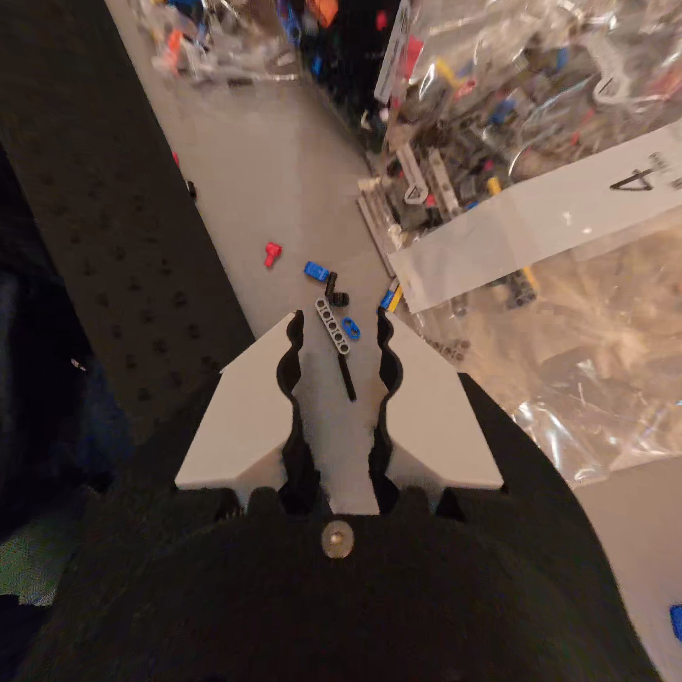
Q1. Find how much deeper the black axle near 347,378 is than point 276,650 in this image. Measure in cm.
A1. 14.7cm.

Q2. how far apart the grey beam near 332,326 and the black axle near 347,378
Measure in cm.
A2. 3.5cm.

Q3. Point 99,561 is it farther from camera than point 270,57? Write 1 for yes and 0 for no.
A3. 0

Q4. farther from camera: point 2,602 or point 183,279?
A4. Point 2,602.

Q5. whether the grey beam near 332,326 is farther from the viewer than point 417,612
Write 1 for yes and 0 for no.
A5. 1

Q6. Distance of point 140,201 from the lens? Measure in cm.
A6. 17.5cm.

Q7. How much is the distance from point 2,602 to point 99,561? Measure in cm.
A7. 30.0cm.

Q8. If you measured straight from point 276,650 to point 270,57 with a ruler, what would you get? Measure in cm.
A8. 26.8cm.

